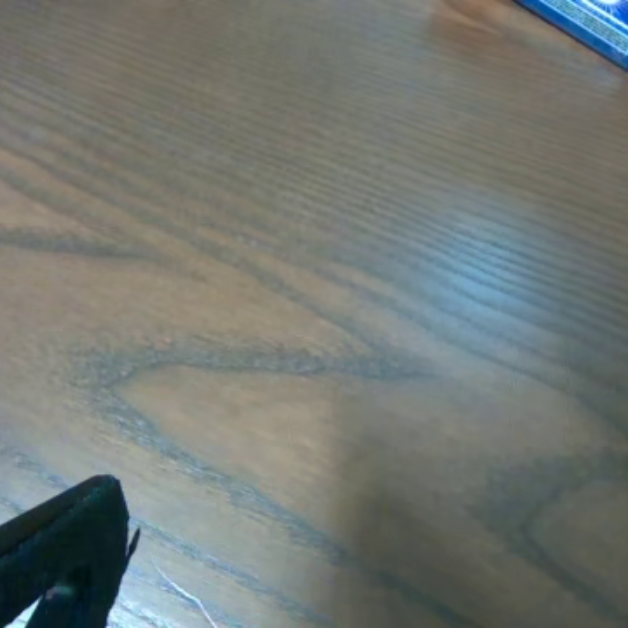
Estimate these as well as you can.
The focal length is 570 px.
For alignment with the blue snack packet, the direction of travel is right.
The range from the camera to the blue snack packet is 0.256 m.
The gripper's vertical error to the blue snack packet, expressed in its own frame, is 0.083 m up.
